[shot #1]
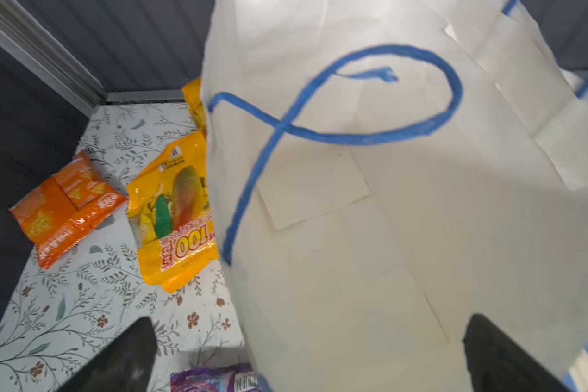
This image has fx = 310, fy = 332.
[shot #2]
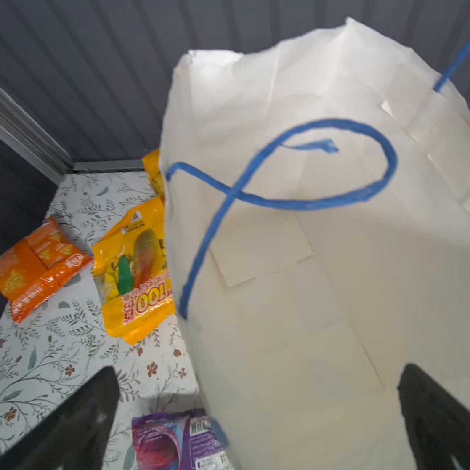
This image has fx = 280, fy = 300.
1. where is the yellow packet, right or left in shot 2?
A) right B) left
B
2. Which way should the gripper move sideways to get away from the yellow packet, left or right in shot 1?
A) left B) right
B
